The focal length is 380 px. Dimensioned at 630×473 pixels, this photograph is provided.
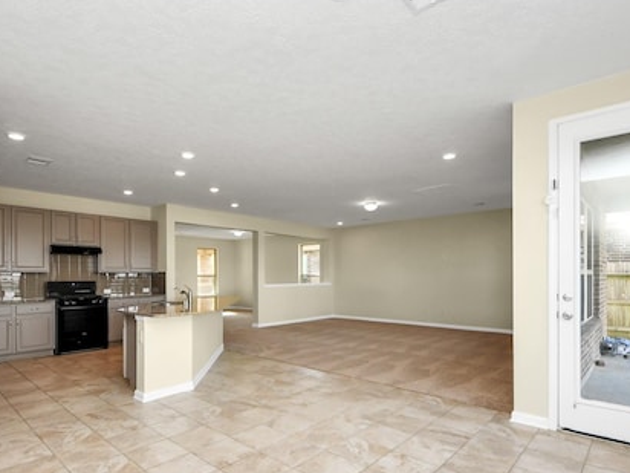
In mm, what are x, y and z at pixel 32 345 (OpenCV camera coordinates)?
(-4207, 1613, 5247)

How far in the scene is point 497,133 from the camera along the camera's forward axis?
408 centimetres

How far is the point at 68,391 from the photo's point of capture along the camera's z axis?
373 centimetres

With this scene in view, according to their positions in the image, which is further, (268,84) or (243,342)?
(243,342)

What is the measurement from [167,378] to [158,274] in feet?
12.2

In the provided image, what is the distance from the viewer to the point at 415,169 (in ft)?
17.3

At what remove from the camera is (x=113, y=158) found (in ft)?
14.4

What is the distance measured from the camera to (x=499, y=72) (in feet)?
9.48

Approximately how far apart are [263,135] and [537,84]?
7.60 feet

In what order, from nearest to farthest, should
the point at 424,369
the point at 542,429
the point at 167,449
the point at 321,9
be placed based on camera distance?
the point at 321,9 < the point at 167,449 < the point at 542,429 < the point at 424,369

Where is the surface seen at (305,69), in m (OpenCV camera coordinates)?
(-0.09, -1.13, 2.73)

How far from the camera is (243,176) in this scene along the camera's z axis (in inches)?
211

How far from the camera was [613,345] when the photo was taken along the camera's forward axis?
116 inches

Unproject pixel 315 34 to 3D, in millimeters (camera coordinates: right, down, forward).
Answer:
(-14, -1166, 2347)

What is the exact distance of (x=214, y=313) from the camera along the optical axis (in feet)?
15.5

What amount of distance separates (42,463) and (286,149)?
352 cm

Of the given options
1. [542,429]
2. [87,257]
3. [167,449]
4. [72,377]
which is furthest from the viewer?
[87,257]

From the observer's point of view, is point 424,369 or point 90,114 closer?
point 90,114

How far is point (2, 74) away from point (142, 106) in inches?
37.1

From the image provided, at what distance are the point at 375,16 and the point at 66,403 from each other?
4039mm

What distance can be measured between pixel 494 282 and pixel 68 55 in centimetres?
834

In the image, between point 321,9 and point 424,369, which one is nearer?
point 321,9

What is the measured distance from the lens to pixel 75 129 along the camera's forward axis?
11.7 feet
